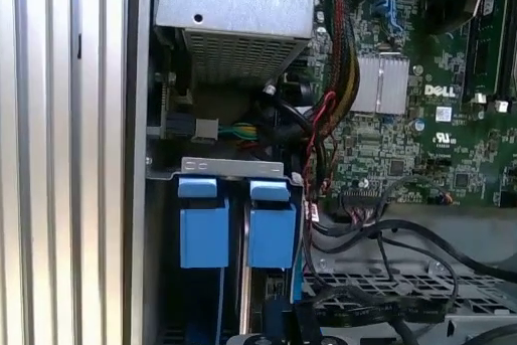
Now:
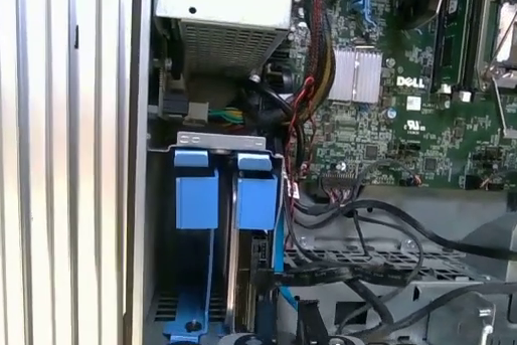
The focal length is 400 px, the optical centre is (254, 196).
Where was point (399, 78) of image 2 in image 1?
[428, 87]
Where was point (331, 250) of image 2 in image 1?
[352, 274]
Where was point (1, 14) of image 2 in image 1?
[0, 24]
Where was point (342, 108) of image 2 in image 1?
[365, 120]
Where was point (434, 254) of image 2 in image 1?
[465, 279]
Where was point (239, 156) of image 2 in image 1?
[252, 184]
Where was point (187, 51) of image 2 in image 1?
[194, 63]
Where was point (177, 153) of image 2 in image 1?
[181, 182]
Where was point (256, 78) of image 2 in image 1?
[271, 89]
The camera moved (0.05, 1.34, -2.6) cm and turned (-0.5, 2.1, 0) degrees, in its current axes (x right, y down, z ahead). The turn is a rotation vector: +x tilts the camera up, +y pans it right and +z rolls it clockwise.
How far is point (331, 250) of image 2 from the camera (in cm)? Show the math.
Match in image 1: (352, 274)
Lens distortion: small
With the camera's turn undone = (352, 274) rotated by (0.5, -2.1, 0) degrees = (336, 270)
Parallax in y = 270 − 250 = 20 px
Pixels from centre = 270 − 196 = 74 px
Depth = (focal length × move down − pixels from centre × move ahead) / parallax = (400 × 1.34 − 74 × (-2.6)) / 20 = (536 − (-192.4)) / 20 = 728.4 / 20 = 36.4 cm
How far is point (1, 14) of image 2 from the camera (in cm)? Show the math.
Match in image 1: (0, 24)
Lens distortion: small
With the camera's turn undone = (0, 24) rotated by (0.5, -2.1, 0) degrees = (-22, 16)
Parallax in x = -22 − 1 = -23 px
Pixels from centre = -22 − 254 = -276 px
Depth = (focal length × move right − pixels from centre × move ahead) / parallax = (400 × 0.05 − (-276) × (-2.6)) / (-23) = (20 − 717.6) / (-23) = -697.6 / (-23) = 30.3 cm
